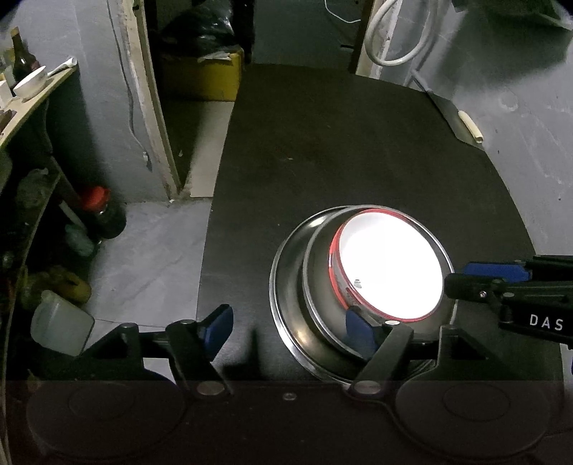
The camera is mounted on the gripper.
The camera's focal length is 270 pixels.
What depth does the camera see the spot at [247, 394] at?
[A] 5.7 centimetres
[B] 1.8 centimetres
[C] 3.2 centimetres
A
What depth does the camera see the spot at [506, 200] at?
[A] 34.2 centimetres
[B] 60.3 centimetres
[C] 19.3 centimetres
[D] 106.6 centimetres
A
What depth does the camera see the spot at [482, 178] at?
[A] 17.2 centimetres
[B] 8.3 centimetres
[C] 74.1 centimetres
[D] 35.7 centimetres
D
What depth does the camera see the spot at [432, 119] at?
[A] 28.0 centimetres
[B] 42.3 centimetres
B
What depth does the camera see the spot at [108, 53] at?
[A] 89.7 centimetres
[B] 50.3 centimetres
[C] 160.2 centimetres
B
What depth does the camera see the spot at [255, 30] at?
[A] 81.2 centimetres
[B] 43.2 centimetres
A
Can you tell how far the spot at [503, 257] is from the camera?
[A] 15.3 centimetres
[B] 28.0 centimetres
[C] 8.4 centimetres
B
Distance of the spot at [247, 394] relative to the spot at [482, 178]?
[A] 32.2 centimetres
[B] 14.5 centimetres
[C] 21.6 centimetres
[D] 47.9 centimetres
D
